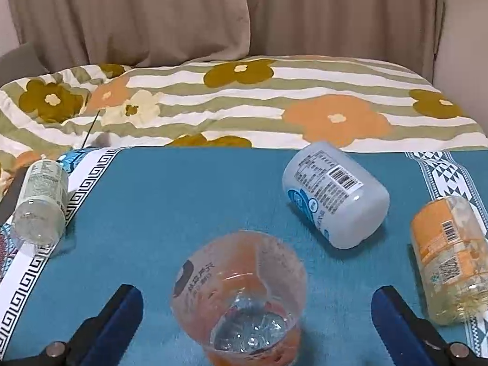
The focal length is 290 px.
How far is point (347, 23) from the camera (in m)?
1.097
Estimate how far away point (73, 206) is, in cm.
29.7
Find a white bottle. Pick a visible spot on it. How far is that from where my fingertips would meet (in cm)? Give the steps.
Where the fingertips would meet: at (257, 287), depth: about 12.9 cm
White bottle: at (335, 199), depth: about 19.7 cm
Forward = object depth - fingertip depth = 19.7 - 12.9 = 6.8 cm
Right of the fingertips: about 5.6 cm
Down from the fingertips: about -4.3 cm
Total distance = sqrt(forward^2 + right^2 + down^2) = sqrt(6.8^2 + 5.6^2 + (-4.3)^2) = 9.8 cm
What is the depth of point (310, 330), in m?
0.184
